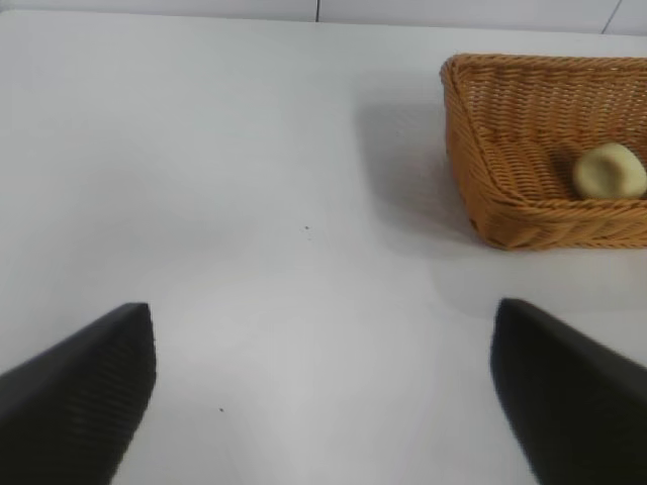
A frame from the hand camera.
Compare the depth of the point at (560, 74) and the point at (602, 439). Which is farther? The point at (560, 74).
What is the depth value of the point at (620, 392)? 7.8 cm.
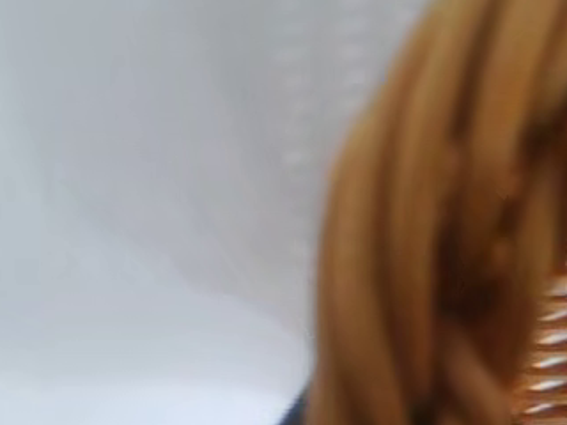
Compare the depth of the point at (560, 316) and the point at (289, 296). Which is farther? The point at (289, 296).
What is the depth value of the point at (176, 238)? 20.4 cm.
